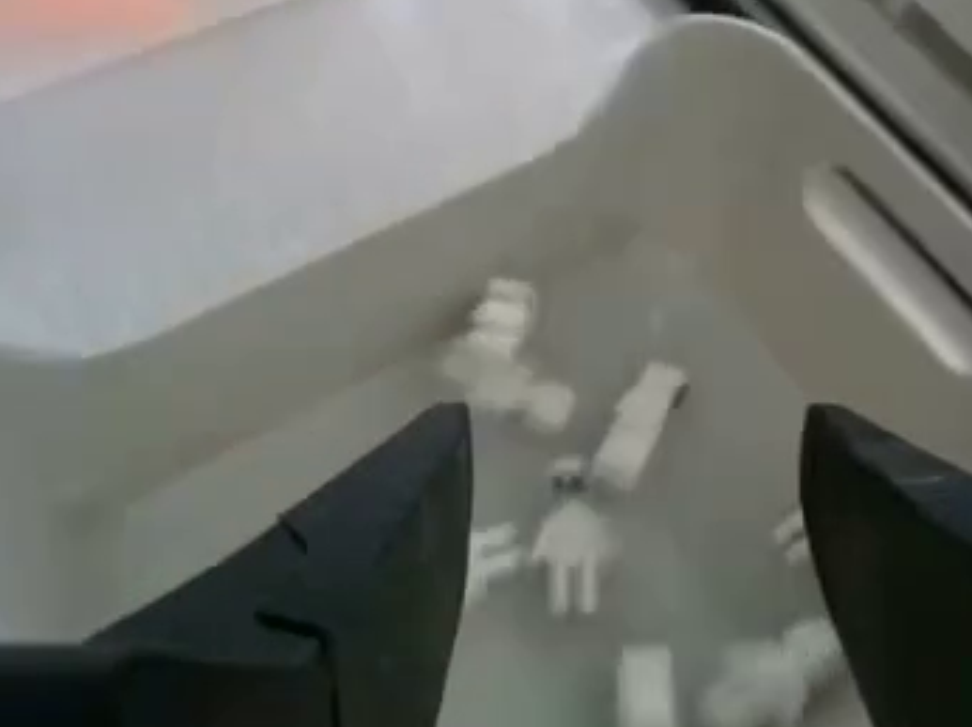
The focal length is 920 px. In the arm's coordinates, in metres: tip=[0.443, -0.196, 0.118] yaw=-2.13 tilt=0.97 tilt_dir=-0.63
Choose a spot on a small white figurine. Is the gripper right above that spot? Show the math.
Small white figurine: pixel (573, 545)
Spot straight below the gripper: (568, 679)
Error right in the image ~ 0.001 m
Error up in the image ~ 0.030 m
Image right, in the arm's axes = (cos(yaw), sin(yaw)) = (cos(-2.13), sin(-2.13)) = (-0.531, -0.848)
Image up, in the arm's axes = (-sin(yaw), cos(yaw)) = (0.848, -0.531)
Move = error right * image right + error up * image up = 0.001 * (-0.531, -0.848) + 0.030 * (0.848, -0.531) = (0.025, -0.017) m
Goal = tip + move = (0.443, -0.196) + (0.025, -0.017) = (0.468, -0.213) m
Distance to move = sqrt(0.025**2 + (-0.017)**2) = 0.030 m
Lined up (within 0.02 m)? 0.030 >= 0.02, so no
